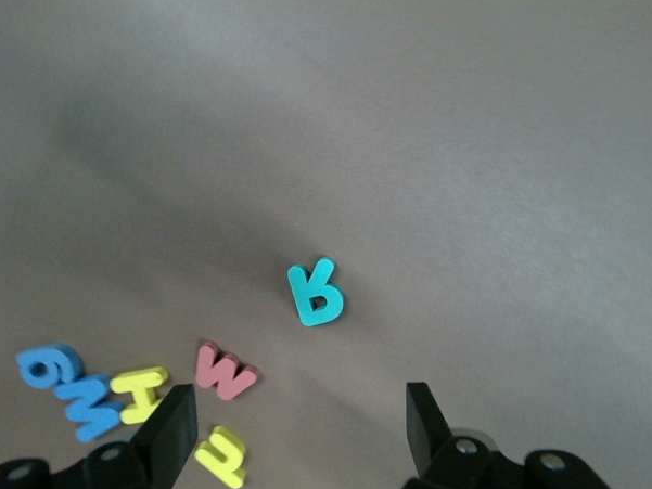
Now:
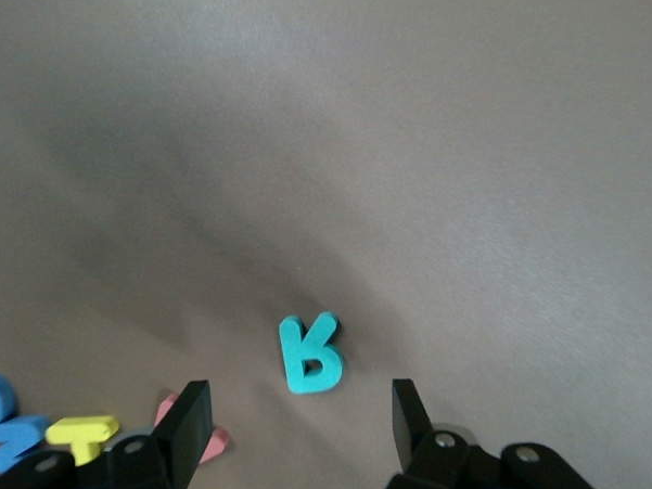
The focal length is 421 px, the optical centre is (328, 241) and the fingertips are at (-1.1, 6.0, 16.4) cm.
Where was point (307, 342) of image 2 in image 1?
[312, 282]
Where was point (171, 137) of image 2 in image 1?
[178, 129]
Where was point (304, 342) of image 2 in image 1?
[310, 283]
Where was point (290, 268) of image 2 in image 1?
[290, 224]
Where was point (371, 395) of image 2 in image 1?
[370, 323]
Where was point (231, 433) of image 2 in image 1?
[260, 367]
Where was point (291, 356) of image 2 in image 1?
[300, 296]
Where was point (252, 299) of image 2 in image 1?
[262, 253]
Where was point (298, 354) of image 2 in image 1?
[306, 293]
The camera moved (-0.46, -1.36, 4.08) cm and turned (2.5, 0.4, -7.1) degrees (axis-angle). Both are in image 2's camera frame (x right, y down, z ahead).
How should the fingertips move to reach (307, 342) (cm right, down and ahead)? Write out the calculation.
Same point in image 1: (312, 282)
Lens distortion: small
Corrected for the turn = (312, 282) rotated by (-2.5, -0.4, 7.1) degrees = (303, 298)
Parallax in y = 298 - 342 = -44 px
Pixels from centre = 298 - 241 = 57 px
Depth = (focal length × move down - pixels from centre × move ahead) / parallax = (421 × (-1.36) - 57 × 4.08) / (-44) = (-572.56 - 232.56) / (-44) = -805.12 / (-44) = 18.3 cm
Right of the camera = (x - centre x) × depth / focal length = (307 - 328) × 18.3 / 421 = -0.9 cm
Down from the camera = (y - centre y) × depth / focal length = (342 - 241) × 18.3 / 421 = 4.4 cm
Offset = (right, down, depth) - fingertips = (-0.9, 4.4, 18.3) - (-1.1, 6.0, 16.4) = (0.2, -1.6, 1.9) cm
Between the fingers? no
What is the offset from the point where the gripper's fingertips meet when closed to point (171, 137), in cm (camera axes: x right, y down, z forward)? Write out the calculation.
Same point in image 1: (178, 129)
Lens distortion: small
Corrected for the turn = (178, 129) rotated by (-2.5, -0.4, 7.1) degrees = (190, 131)
Parallax in x = 190 - 171 = 19 px
Pixels from centre = 190 - 328 = -138 px
Depth = (focal length × move right - pixels from centre × move ahead) / parallax = (421 × (-0.46) - (-138) × 4.08) / 19 = (-193.66 - (-563.04)) / 19 = 369.38 / 19 = 19.4 cm
Right of the camera = (x - centre x) × depth / focal length = (171 - 328) × 19.4 / 421 = -7.2 cm
Down from the camera = (y - centre y) × depth / focal length = (137 - 241) × 19.4 / 421 = -4.8 cm
Offset = (right, down, depth) - fingertips = (-7.2, -4.8, 19.4) - (-1.1, 6.0, 16.4) = (-6.1, -10.8, 3.0) cm
Between the fingers? no
